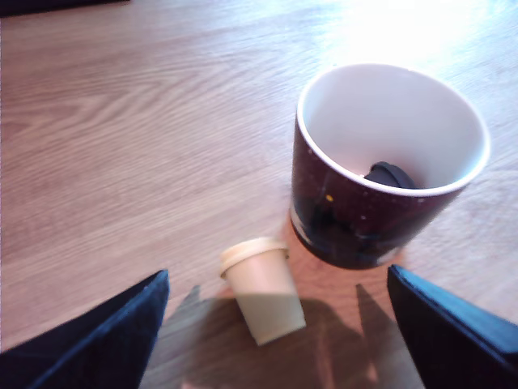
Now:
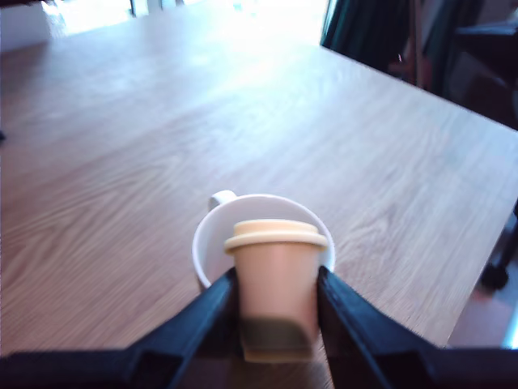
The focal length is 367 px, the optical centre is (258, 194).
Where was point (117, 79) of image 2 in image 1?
out of view
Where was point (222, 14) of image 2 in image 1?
out of view
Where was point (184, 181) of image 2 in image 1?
[301, 71]
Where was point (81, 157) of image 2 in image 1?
[202, 27]
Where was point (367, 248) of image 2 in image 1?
[511, 194]
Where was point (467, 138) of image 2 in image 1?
out of view
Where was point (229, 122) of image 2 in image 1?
[368, 24]
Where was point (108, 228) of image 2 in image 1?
[210, 96]
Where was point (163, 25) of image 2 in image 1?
out of view
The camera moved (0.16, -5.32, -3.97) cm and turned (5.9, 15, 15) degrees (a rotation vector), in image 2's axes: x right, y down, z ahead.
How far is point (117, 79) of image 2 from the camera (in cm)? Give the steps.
Match in image 1: out of view, so can't triangulate
Depth ≈ 46.7 cm
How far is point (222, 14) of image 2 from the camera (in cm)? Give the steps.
Match in image 1: out of view, so can't triangulate
Depth ≈ 64.3 cm
